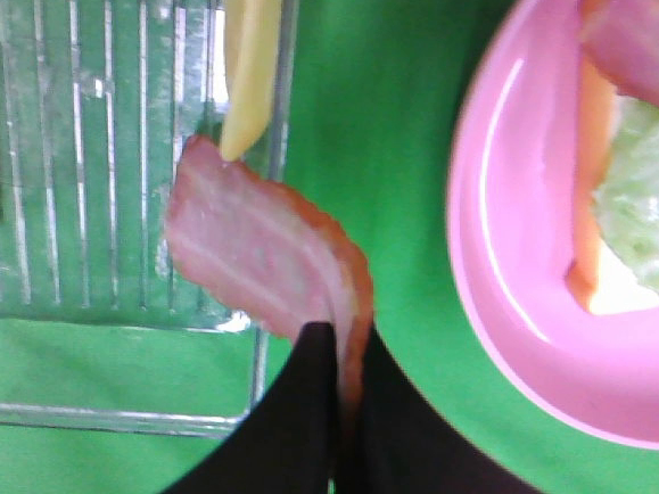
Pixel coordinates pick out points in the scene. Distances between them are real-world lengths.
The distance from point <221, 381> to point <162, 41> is 13.4 centimeters.
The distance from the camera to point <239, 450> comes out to 7.4 centimeters.
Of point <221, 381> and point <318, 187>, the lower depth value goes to point <318, 187>.
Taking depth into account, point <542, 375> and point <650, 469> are 10.2 centimeters apart.
